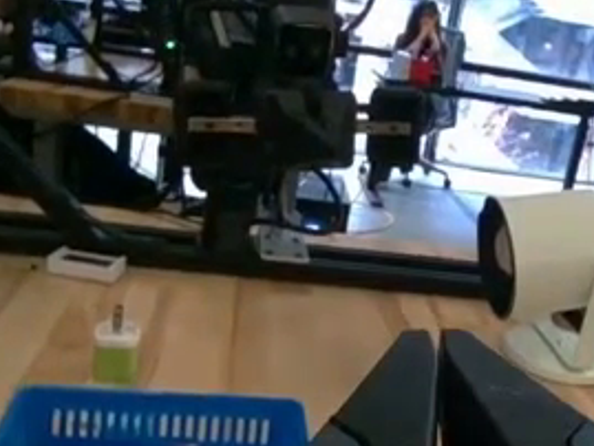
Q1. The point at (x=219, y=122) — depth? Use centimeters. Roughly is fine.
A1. 53cm

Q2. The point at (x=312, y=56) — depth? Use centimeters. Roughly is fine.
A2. 55cm

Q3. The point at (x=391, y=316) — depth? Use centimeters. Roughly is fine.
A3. 69cm

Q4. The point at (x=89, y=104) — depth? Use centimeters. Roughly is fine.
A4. 169cm

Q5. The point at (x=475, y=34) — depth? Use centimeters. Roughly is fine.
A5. 417cm

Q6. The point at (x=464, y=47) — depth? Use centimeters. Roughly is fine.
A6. 420cm

